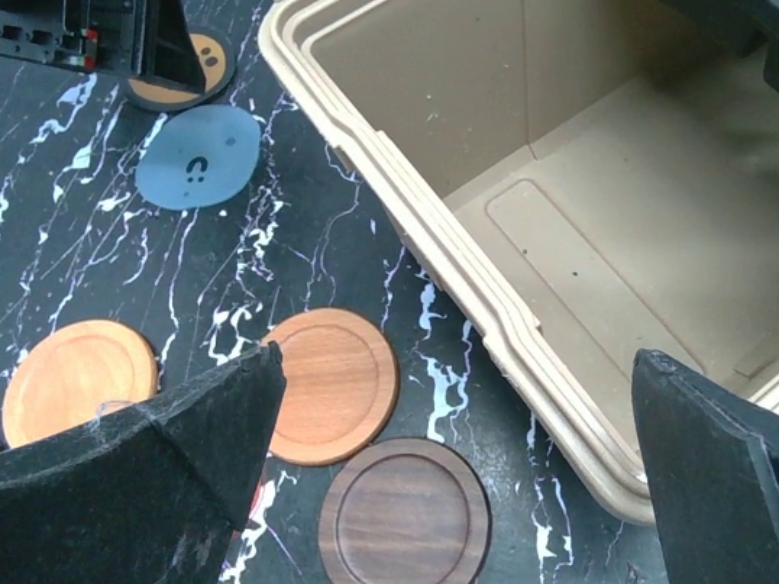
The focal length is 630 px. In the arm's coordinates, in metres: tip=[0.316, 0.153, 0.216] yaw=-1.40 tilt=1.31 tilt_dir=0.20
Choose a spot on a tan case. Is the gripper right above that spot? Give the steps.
Tan case: at (630, 209)
Spot straight below the gripper: (505, 484)
Gap right in the picture ≈ 0.081 m
Gap up in the picture ≈ 0.160 m
Picture right, in the arm's axes = (cos(yaw), sin(yaw)) = (cos(-1.40), sin(-1.40)) = (0.170, -0.985)
Picture up, in the arm's axes = (-sin(yaw), cos(yaw)) = (0.985, 0.170)
Move = gap right × picture right + gap up × picture up = 0.081 × (0.170, -0.985) + 0.160 × (0.985, 0.170) = (0.171, -0.053) m
New position = tip + move = (0.316, 0.153) + (0.171, -0.053) = (0.487, 0.100) m
Length of the move = √(0.171² + (-0.053)²) = 0.179 m
Lined up (within 0.02 m)? 0.179 ≥ 0.02, so no
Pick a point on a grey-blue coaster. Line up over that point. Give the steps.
Grey-blue coaster: at (200, 160)
Spot straight below the gripper: (505, 484)
Gap right in the picture ≈ -0.204 m
Gap up in the picture ≈ 0.217 m
Picture right, in the arm's axes = (cos(yaw), sin(yaw)) = (cos(-1.40), sin(-1.40)) = (0.170, -0.985)
Picture up, in the arm's axes = (-sin(yaw), cos(yaw)) = (0.985, 0.170)
Move = gap right × picture right + gap up × picture up = -0.204 × (0.170, -0.985) + 0.217 × (0.985, 0.170) = (0.179, 0.238) m
New position = tip + move = (0.316, 0.153) + (0.179, 0.238) = (0.495, 0.391) m
Length of the move = √(0.179² + 0.238²) = 0.298 m
Already lined up (within 0.02 m)? 0.298 ≥ 0.02, so no
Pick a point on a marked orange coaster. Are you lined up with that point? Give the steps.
Marked orange coaster: at (89, 368)
Spot straight below the gripper: (505, 484)
Gap right in the picture ≈ -0.244 m
Gap up in the picture ≈ 0.068 m
Picture right, in the arm's axes = (cos(yaw), sin(yaw)) = (cos(-1.40), sin(-1.40)) = (0.170, -0.985)
Picture up, in the arm's axes = (-sin(yaw), cos(yaw)) = (0.985, 0.170)
Move = gap right × picture right + gap up × picture up = -0.244 × (0.170, -0.985) + 0.068 × (0.985, 0.170) = (0.025, 0.252) m
New position = tip + move = (0.316, 0.153) + (0.025, 0.252) = (0.341, 0.405) m
Length of the move = √(0.025² + 0.252²) = 0.253 m
Lined up (within 0.02 m)? 0.253 ≥ 0.02, so no
